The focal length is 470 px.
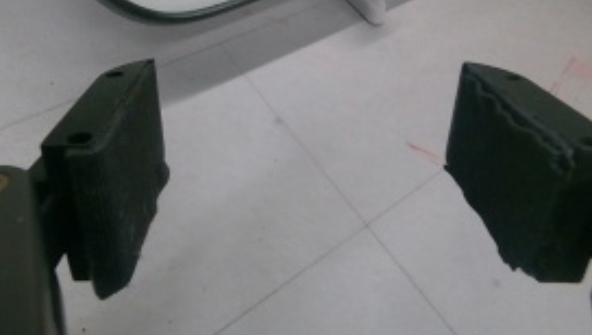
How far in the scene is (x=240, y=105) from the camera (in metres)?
0.17

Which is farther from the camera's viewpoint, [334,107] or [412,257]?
[334,107]

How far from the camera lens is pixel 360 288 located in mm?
152

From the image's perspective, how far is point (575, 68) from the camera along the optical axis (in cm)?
23.1

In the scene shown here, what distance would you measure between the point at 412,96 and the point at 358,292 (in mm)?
88

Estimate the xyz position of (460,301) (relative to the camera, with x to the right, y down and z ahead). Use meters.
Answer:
(0.053, 0.043, 0.157)

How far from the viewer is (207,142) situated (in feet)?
0.54

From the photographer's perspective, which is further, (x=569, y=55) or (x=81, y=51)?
(x=569, y=55)

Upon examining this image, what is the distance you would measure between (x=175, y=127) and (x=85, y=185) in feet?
0.29

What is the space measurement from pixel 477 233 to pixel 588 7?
17.3cm

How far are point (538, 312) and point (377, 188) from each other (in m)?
0.07

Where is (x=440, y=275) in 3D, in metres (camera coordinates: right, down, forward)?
(0.048, 0.035, 0.160)

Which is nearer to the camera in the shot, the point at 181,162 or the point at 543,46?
the point at 181,162

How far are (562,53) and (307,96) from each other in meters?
0.14

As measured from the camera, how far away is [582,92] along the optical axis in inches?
8.79

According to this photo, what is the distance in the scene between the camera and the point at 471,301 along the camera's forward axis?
0.16 meters

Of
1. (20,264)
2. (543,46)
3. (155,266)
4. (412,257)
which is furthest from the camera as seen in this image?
(543,46)

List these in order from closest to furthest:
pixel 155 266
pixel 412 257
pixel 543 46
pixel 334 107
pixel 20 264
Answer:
1. pixel 20 264
2. pixel 155 266
3. pixel 412 257
4. pixel 334 107
5. pixel 543 46

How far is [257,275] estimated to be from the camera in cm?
14.6

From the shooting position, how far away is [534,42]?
234 millimetres

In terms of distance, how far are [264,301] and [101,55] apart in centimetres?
10.7

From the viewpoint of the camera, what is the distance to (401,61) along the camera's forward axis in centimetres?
20.6

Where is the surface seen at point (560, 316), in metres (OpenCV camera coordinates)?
(0.088, 0.050, 0.164)
